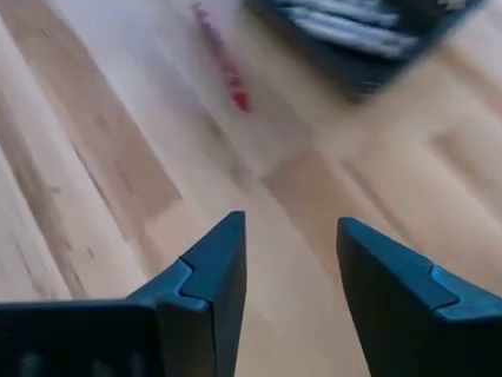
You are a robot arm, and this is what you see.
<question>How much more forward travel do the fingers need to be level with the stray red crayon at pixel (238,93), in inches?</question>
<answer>For the fingertips to be even with the stray red crayon at pixel (238,93), the arm must advance 6.2 inches.</answer>
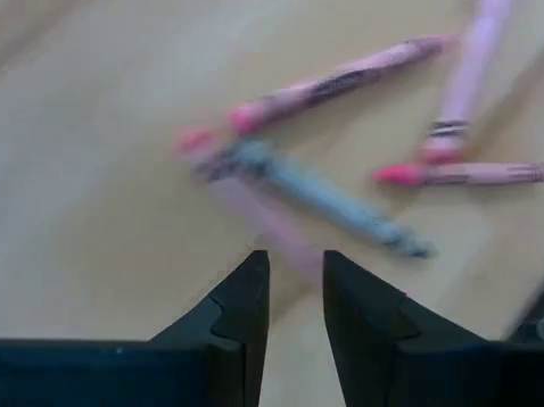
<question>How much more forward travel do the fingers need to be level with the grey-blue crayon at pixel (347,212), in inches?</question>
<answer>For the fingertips to be even with the grey-blue crayon at pixel (347,212), the arm must advance 1.1 inches.</answer>
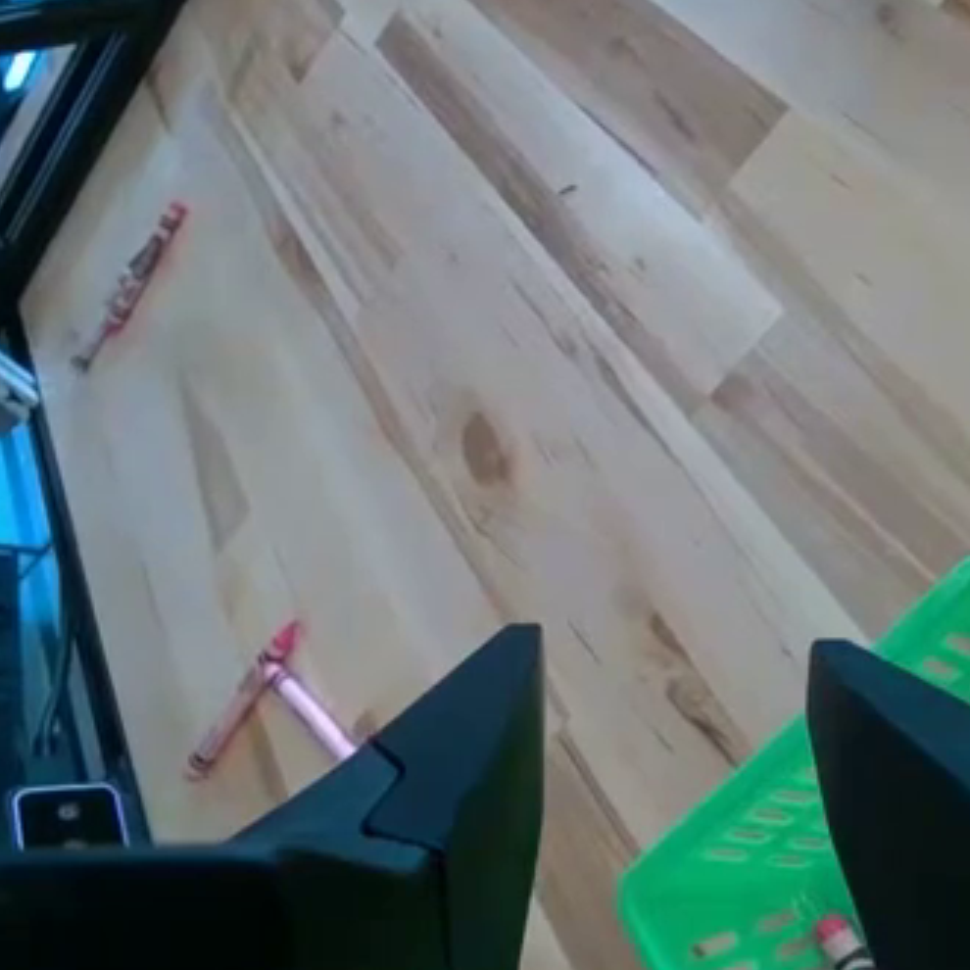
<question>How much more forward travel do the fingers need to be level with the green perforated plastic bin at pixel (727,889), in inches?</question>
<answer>For the fingertips to be even with the green perforated plastic bin at pixel (727,889), the arm must advance 3.1 inches.</answer>
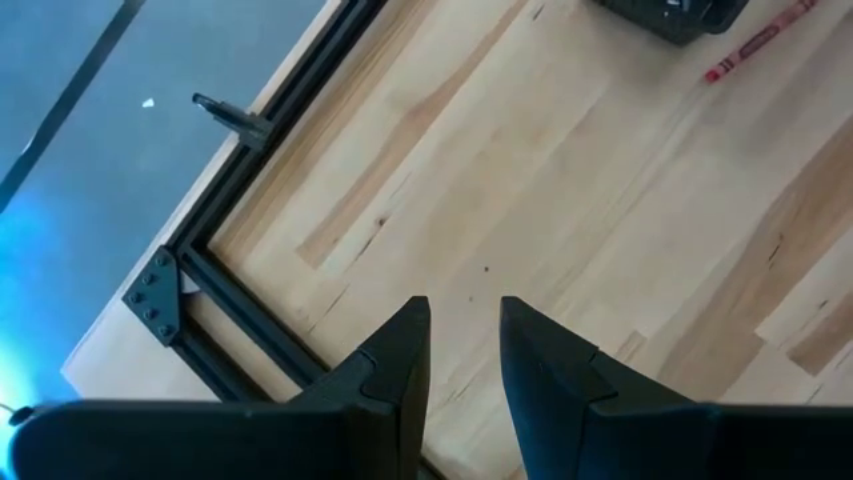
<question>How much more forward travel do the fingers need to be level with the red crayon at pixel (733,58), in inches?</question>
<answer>For the fingertips to be even with the red crayon at pixel (733,58), the arm must advance 8.8 inches.</answer>
